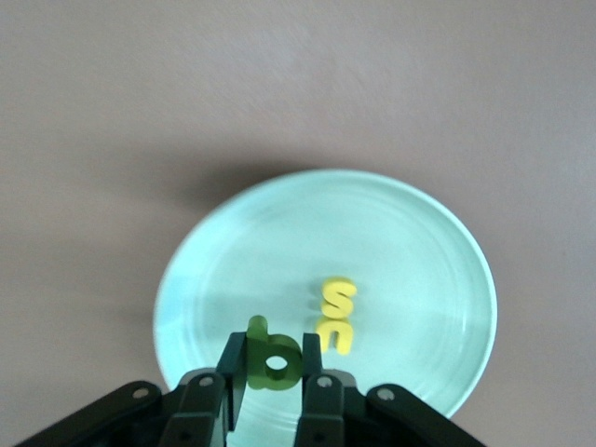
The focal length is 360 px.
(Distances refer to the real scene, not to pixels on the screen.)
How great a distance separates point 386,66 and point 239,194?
108 millimetres

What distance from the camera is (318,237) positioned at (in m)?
0.214

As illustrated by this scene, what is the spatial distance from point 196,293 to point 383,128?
143 mm

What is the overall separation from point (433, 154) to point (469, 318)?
104 millimetres

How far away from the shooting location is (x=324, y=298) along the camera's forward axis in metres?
0.222

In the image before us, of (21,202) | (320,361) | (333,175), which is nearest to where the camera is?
(320,361)

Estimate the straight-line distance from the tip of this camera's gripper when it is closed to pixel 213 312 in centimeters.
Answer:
7.1

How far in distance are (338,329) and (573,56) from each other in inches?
8.03

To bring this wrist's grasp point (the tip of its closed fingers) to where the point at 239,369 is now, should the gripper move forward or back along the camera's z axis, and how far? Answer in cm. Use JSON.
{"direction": "back", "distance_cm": 2.6}

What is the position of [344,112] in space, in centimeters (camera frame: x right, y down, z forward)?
(2.4, -6.2, 20.0)

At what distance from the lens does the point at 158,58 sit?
7.43 inches

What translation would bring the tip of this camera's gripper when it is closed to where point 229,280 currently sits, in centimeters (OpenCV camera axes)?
(-3.2, -2.6, 5.3)

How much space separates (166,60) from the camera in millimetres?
189

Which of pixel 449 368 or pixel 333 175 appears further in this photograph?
pixel 449 368

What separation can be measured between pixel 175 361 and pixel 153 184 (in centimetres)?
10.5

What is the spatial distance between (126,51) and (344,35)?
115 mm

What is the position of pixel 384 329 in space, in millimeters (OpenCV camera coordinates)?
(54, 68, 234)

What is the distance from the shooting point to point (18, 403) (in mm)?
246

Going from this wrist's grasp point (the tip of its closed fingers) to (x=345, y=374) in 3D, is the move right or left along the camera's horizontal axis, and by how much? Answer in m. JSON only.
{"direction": "right", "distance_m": 0.028}

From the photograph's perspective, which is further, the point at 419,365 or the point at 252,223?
the point at 419,365

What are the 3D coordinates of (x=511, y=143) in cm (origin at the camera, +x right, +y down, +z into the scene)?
(12.3, -4.7, 20.7)

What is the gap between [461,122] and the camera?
20.3 centimetres

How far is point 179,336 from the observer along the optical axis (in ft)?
0.694

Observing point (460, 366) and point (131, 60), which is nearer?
point (131, 60)

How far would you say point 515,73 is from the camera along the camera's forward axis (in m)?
0.197

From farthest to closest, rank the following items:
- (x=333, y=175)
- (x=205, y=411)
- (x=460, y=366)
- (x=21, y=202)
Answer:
1. (x=460, y=366)
2. (x=21, y=202)
3. (x=333, y=175)
4. (x=205, y=411)

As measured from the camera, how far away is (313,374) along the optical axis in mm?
122
